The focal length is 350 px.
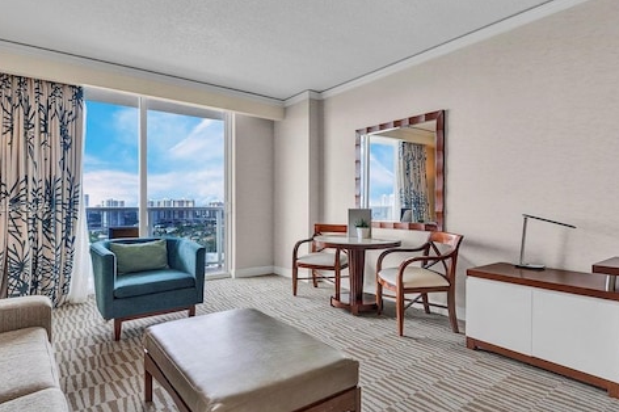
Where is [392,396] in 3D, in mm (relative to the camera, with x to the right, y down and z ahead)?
(483, 1115, 2069)

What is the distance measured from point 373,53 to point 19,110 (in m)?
3.77

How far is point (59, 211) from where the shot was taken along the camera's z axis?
385 cm

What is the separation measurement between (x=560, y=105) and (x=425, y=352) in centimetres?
218

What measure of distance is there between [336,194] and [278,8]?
2519 millimetres

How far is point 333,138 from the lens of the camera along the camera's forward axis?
4.88 metres

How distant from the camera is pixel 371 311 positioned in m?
3.70

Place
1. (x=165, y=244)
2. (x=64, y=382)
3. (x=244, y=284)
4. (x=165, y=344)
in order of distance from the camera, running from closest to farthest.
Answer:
1. (x=165, y=344)
2. (x=64, y=382)
3. (x=165, y=244)
4. (x=244, y=284)

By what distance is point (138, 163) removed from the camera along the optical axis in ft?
15.0

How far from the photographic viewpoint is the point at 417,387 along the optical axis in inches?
85.3

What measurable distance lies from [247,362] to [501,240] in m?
2.59

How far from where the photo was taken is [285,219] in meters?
5.48

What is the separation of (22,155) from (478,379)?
4.61 metres

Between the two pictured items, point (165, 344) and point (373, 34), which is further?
point (373, 34)

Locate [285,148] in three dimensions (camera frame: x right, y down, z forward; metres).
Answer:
(-0.38, -0.88, 5.47)

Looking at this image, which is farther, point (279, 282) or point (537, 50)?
point (279, 282)

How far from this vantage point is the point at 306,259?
163 inches

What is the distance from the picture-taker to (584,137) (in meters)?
2.69

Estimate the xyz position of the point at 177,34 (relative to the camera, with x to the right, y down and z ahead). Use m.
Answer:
(-1.23, -1.60, 3.29)

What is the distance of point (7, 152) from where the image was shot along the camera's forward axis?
359cm

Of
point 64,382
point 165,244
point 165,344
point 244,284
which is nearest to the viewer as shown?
point 165,344

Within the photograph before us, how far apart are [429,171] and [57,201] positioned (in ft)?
13.3

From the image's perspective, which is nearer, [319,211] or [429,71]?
[429,71]
